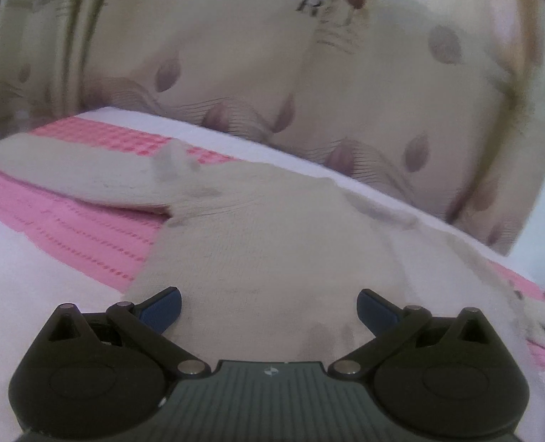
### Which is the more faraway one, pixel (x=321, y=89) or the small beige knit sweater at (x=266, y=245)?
Pixel (x=321, y=89).

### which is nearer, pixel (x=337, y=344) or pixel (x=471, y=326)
Pixel (x=471, y=326).

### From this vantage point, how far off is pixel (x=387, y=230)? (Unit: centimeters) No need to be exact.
Approx. 32 centimetres.

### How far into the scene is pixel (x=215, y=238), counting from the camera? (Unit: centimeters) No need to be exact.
Approx. 22 centimetres.

